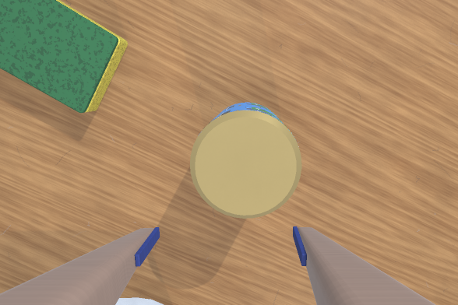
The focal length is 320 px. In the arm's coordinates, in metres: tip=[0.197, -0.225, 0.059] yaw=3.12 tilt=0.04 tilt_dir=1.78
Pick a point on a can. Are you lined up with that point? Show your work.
Can: at (245, 162)
Where the gripper would land: (235, 168)
Gap right in the picture ≈ 0.007 m
Gap up in the picture ≈ 0.004 m
Picture right, in the arm's axes = (cos(yaw), sin(yaw)) = (cos(3.12), sin(3.12)) = (-1.000, 0.022)
Picture up, in the arm's axes = (-sin(yaw), cos(yaw)) = (-0.022, -1.000)
Move = gap right × picture right + gap up × picture up = 0.007 × (-1.000, 0.022) + 0.004 × (-0.022, -1.000) = (-0.007, -0.004) m
Target = tip + move = (0.197, -0.225) + (-0.007, -0.004) = (0.190, -0.229) m
Distance to move = √((-0.007)² + (-0.004)²) = 0.008 m
Lined up (within 0.02 m)? 0.008 < 0.02, so yes
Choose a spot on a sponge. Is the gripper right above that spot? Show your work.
Sponge: at (54, 46)
Where the gripper would land: (235, 168)
Gap right in the picture ≈ -0.153 m
Gap up in the picture ≈ 0.087 m
Picture right, in the arm's axes = (cos(yaw), sin(yaw)) = (cos(3.12), sin(3.12)) = (-1.000, 0.022)
Picture up, in the arm's axes = (-sin(yaw), cos(yaw)) = (-0.022, -1.000)
Move = gap right × picture right + gap up × picture up = -0.153 × (-1.000, 0.022) + 0.087 × (-0.022, -1.000) = (0.151, -0.090) m
Target = tip + move = (0.197, -0.225) + (0.151, -0.090) = (0.348, -0.315) m
Distance to move = √(0.151² + (-0.090)²) = 0.176 m
Lined up (within 0.02 m)? 0.176 ≥ 0.02, so no
